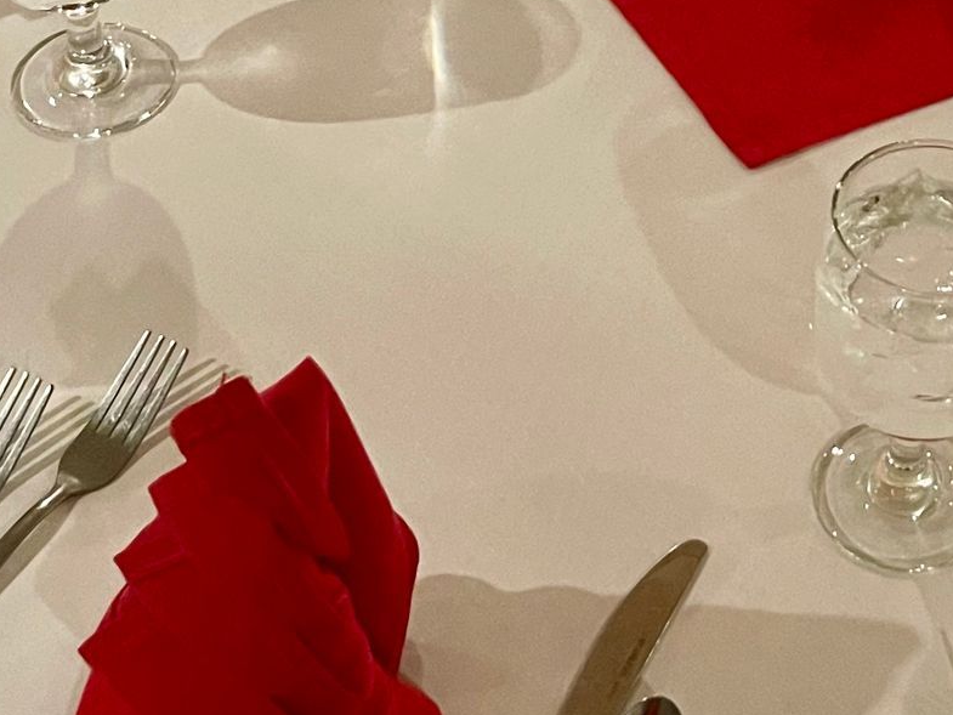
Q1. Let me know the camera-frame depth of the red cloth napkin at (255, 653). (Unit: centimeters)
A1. 91.2 cm.

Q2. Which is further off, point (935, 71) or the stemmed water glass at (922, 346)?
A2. Point (935, 71).

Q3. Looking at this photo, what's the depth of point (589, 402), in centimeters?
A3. 106.3 cm.

